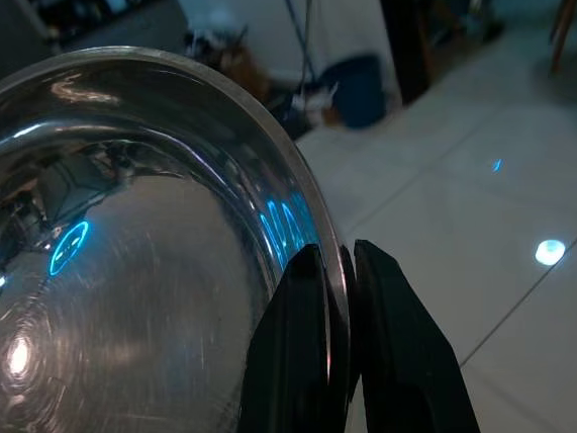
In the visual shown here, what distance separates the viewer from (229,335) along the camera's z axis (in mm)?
119

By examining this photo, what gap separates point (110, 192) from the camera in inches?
5.90

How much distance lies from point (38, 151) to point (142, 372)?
0.092 meters

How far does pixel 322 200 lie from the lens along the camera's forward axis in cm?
9.3

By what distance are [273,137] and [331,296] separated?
41 mm

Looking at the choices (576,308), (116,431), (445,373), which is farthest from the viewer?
(576,308)

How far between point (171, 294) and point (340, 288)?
65 millimetres

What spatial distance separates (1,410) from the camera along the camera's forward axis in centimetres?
13.4

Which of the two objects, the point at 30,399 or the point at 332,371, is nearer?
the point at 332,371

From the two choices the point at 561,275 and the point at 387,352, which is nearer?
the point at 387,352

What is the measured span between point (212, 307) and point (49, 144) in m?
0.090

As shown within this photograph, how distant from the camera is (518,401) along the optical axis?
2.630 feet

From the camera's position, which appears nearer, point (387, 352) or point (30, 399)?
point (387, 352)

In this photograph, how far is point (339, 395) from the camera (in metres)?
0.078

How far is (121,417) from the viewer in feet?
0.395

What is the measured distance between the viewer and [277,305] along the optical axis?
7.7 centimetres

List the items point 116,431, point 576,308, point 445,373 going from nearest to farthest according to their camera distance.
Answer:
point 445,373 → point 116,431 → point 576,308

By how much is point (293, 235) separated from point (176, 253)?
0.046 m

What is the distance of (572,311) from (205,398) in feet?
3.211

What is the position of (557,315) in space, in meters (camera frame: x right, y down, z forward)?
(0.562, 0.206, 0.864)

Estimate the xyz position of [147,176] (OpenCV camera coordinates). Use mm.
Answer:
(-50, -14, 145)

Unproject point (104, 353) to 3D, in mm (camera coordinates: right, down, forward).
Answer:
(-58, 43, 130)

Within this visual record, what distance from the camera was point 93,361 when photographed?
130 mm
